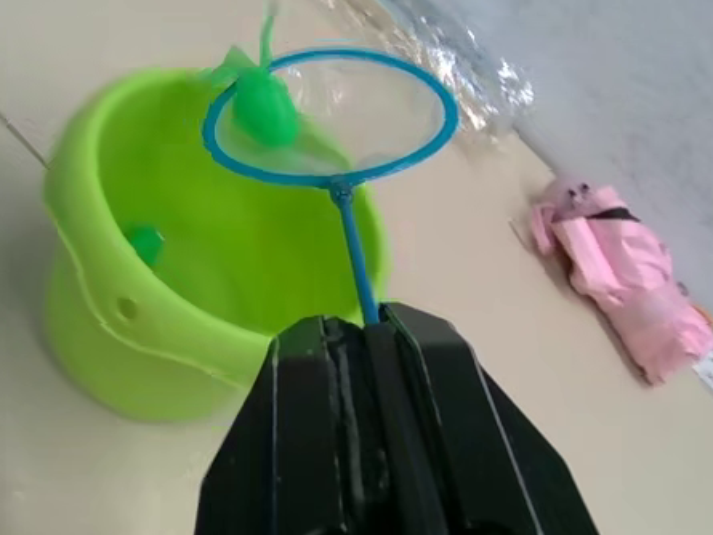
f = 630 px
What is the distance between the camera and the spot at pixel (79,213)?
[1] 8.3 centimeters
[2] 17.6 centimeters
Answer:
[2]
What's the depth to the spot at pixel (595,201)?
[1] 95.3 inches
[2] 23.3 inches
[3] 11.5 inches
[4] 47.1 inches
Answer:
[2]
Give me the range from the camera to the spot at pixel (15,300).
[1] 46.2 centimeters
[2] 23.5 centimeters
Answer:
[2]
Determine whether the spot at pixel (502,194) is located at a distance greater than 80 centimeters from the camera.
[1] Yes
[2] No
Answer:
[2]
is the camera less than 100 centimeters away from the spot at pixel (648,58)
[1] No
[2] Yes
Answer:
[2]
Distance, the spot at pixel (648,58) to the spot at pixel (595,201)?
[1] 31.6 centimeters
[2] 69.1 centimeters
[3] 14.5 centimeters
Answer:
[3]
